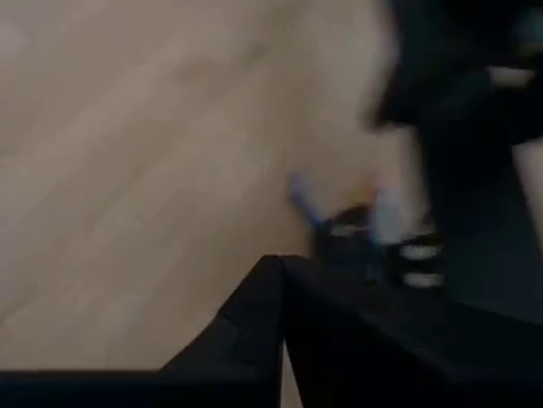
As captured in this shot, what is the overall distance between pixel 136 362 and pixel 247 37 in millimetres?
186

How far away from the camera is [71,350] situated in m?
0.177

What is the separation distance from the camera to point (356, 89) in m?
0.284

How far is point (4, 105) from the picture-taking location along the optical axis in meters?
0.199

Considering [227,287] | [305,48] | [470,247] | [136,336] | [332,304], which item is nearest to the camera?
[332,304]

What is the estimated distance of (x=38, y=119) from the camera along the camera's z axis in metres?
0.203

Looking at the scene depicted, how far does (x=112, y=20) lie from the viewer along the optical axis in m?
0.235

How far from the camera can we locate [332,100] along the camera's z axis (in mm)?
274

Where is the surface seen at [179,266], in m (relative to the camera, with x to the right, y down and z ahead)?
(-0.042, 0.028, 0.205)

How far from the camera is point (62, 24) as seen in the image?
0.223 meters

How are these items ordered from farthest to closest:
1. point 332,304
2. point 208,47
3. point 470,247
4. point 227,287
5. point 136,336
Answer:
point 208,47 → point 227,287 → point 136,336 → point 470,247 → point 332,304

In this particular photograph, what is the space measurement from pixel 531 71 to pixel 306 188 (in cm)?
11.3

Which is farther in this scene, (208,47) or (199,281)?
(208,47)

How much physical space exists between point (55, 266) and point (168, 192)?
0.195 feet

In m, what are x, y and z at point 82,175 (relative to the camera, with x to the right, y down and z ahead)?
(-0.086, -0.013, 0.202)

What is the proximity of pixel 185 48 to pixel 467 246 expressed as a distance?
178 mm

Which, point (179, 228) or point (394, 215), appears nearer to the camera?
point (179, 228)

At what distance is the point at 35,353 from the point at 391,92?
0.166m

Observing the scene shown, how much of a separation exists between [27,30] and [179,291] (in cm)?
14.8

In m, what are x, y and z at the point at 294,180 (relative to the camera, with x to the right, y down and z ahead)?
(0.011, -0.013, 0.245)

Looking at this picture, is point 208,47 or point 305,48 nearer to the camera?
point 208,47

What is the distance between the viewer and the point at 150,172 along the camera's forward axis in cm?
21.5

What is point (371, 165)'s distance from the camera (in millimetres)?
268
